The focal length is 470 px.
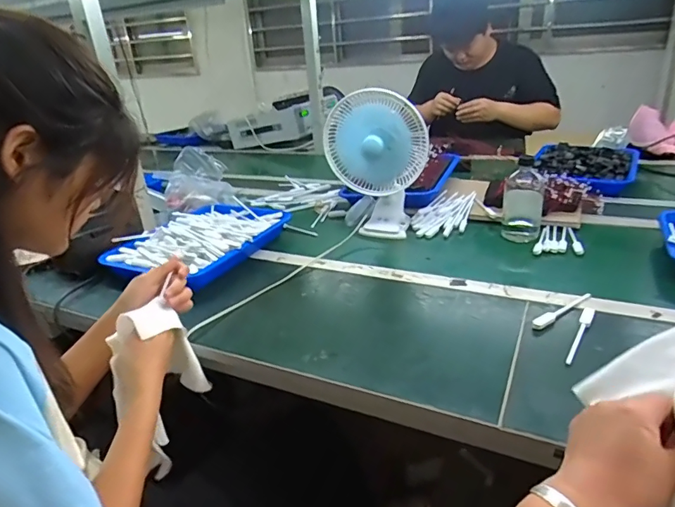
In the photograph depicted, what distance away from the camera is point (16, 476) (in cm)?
35.9

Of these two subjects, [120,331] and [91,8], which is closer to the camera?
[120,331]

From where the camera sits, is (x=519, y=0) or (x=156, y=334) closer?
(x=156, y=334)

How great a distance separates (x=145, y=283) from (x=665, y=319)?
0.768 m

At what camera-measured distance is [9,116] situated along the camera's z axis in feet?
1.361

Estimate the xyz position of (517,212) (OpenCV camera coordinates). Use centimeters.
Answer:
(38.9, -8.8, 101.2)

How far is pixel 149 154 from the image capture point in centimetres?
241.2

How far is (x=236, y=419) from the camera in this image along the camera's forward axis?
88.6cm

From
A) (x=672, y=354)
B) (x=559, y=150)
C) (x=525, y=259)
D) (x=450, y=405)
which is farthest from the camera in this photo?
(x=559, y=150)

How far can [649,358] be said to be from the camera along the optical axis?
421 millimetres

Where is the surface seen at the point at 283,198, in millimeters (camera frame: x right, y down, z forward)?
(-160, -165, 1398)

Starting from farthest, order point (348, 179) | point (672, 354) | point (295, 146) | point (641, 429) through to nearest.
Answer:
1. point (295, 146)
2. point (348, 179)
3. point (672, 354)
4. point (641, 429)

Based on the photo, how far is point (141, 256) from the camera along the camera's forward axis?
0.951 meters

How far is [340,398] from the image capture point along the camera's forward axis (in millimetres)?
636

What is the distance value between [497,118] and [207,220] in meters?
1.311

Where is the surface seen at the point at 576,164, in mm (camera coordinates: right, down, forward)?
(643, -239, 1260)

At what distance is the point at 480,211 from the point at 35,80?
0.944m

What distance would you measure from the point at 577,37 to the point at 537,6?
275 mm

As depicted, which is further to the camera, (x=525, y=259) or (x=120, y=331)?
(x=525, y=259)

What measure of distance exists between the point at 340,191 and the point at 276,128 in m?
0.833

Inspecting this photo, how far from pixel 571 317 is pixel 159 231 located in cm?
82.0

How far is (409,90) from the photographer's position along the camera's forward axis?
2675mm

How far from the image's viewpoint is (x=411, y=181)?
1.024m
